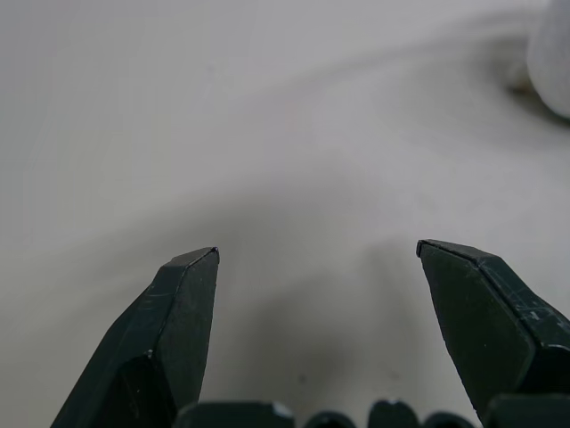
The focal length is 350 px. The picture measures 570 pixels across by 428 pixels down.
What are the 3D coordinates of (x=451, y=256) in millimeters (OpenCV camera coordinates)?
(41, 10, 87)

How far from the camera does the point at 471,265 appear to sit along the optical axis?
0.256ft

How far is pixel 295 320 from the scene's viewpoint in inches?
4.38

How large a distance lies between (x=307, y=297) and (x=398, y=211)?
0.163ft

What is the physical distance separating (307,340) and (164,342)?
5.5 centimetres

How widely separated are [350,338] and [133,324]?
65 millimetres

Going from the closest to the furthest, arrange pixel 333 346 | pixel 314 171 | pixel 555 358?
pixel 555 358, pixel 333 346, pixel 314 171

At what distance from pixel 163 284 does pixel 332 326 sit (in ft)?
0.19

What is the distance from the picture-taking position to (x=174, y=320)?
0.220 ft

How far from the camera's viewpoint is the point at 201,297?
0.09 metres

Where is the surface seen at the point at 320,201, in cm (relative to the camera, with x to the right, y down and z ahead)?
(1.4, -0.5, 14.0)

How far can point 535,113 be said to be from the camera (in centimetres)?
16.1

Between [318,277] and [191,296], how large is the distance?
0.05 metres

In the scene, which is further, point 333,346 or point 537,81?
point 537,81

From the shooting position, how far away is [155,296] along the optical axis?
7.0 cm

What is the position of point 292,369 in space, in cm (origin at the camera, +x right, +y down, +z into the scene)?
(0.2, 4.5, 10.2)

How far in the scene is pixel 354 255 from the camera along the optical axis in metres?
0.12

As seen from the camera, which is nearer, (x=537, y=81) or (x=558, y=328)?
(x=558, y=328)

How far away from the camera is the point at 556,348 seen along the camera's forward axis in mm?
58

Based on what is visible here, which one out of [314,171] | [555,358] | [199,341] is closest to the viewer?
[555,358]

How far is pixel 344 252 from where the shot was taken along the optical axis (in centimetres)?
12.6

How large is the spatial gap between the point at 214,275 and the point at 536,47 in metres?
0.17

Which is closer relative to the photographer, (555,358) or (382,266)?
(555,358)
